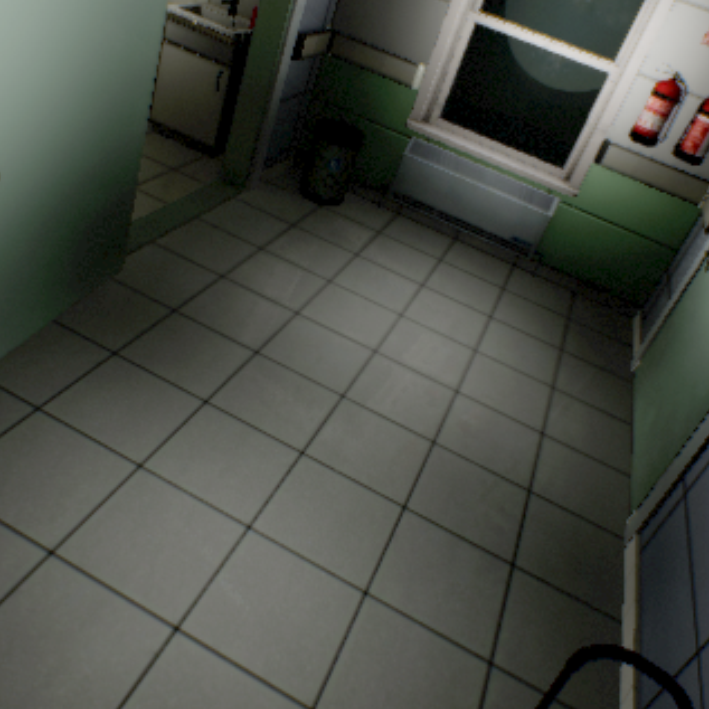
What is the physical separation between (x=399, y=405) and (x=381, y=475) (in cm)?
53

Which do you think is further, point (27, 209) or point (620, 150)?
point (620, 150)

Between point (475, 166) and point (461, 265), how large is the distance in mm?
753

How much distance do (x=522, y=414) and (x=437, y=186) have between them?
215 cm

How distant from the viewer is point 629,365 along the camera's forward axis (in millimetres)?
4845

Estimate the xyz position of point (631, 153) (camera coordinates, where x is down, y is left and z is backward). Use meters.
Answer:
(-1.41, -1.91, -4.89)

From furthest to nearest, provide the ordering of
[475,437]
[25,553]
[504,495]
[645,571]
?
[475,437], [504,495], [645,571], [25,553]

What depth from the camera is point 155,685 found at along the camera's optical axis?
2230mm

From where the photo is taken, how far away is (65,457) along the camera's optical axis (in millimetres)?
2783

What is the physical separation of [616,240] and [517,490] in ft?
8.50

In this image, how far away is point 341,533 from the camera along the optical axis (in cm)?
292

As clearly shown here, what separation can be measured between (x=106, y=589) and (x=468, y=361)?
8.16 feet

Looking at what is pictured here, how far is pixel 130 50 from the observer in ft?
9.64

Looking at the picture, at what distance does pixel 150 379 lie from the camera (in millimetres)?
3281

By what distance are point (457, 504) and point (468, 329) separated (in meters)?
1.56

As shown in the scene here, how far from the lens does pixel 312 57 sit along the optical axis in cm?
506

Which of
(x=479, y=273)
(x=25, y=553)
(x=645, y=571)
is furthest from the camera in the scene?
(x=479, y=273)

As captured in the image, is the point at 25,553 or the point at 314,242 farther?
the point at 314,242

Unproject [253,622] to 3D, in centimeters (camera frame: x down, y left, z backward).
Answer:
(89, 34, -250)

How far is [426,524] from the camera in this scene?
311 centimetres

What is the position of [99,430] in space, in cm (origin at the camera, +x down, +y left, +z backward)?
(30, 105, -294)

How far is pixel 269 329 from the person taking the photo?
153 inches

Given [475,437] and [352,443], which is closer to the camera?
[352,443]
